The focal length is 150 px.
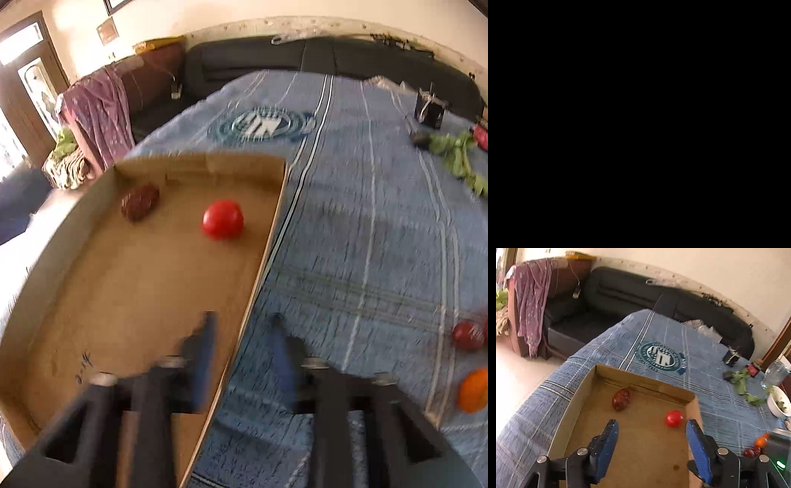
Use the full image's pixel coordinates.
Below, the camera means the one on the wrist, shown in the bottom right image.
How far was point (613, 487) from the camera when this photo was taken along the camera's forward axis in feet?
0.459

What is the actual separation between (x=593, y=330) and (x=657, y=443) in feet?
3.521

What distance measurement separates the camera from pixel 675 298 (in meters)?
1.194

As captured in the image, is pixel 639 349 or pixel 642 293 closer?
pixel 639 349

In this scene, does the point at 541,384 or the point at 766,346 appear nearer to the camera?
the point at 541,384

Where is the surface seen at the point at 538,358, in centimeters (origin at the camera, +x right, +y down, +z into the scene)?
(-106.8, -12.8, 120.6)

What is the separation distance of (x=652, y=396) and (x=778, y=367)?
594 millimetres

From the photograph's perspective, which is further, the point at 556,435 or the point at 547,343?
the point at 547,343

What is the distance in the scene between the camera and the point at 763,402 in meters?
0.404

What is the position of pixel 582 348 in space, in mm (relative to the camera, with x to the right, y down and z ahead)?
(-147, -48, 333)

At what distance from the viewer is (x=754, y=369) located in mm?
516

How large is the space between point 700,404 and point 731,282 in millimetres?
1486

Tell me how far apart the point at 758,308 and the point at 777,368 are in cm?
115.7

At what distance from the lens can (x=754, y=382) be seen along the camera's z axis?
49.5 centimetres

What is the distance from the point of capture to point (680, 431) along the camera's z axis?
23.9 cm

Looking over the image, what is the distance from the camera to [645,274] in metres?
1.349

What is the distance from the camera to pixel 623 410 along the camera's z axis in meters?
0.240
